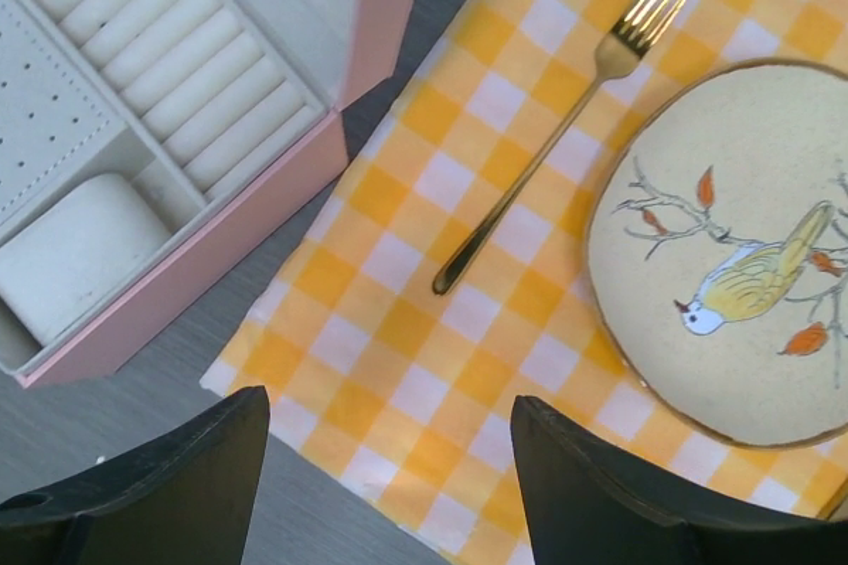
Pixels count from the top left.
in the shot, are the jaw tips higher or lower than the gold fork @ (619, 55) lower
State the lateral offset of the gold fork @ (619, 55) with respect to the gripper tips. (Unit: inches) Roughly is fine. right 5 in
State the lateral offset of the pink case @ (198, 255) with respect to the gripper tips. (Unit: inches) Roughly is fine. left 3 in
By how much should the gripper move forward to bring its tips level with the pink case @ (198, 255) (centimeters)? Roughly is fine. 10 cm
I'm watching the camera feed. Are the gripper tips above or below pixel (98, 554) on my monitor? above
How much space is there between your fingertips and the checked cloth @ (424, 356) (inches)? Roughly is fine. 6 in
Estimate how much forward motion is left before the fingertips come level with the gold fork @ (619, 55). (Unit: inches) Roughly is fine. 9 in
